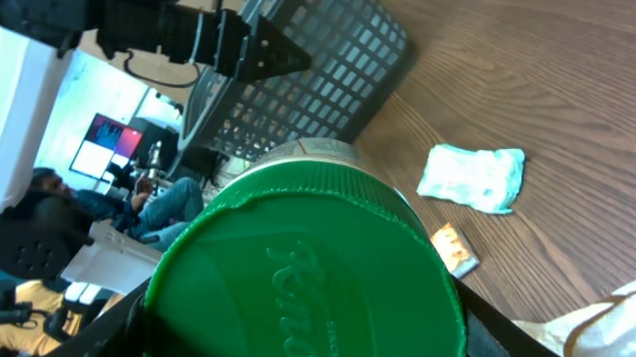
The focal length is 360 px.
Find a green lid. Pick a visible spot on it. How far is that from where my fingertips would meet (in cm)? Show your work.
Where the fingertips would meet: at (314, 292), depth ~ 9.5 cm
Green lid: at (301, 277), depth ~ 8.5 cm
Forward = object depth - fingertip depth = 8.5 - 9.5 = -1.0 cm
Right of the fingertips ~ -0.3 cm
Down from the fingertips ~ -0.7 cm
Distance = sqrt(forward**2 + right**2 + down**2) = sqrt((-1.0)**2 + (-0.3)**2 + (-0.7)**2) = 1.3 cm
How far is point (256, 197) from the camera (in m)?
0.081
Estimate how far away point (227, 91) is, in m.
0.567
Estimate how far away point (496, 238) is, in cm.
39.9
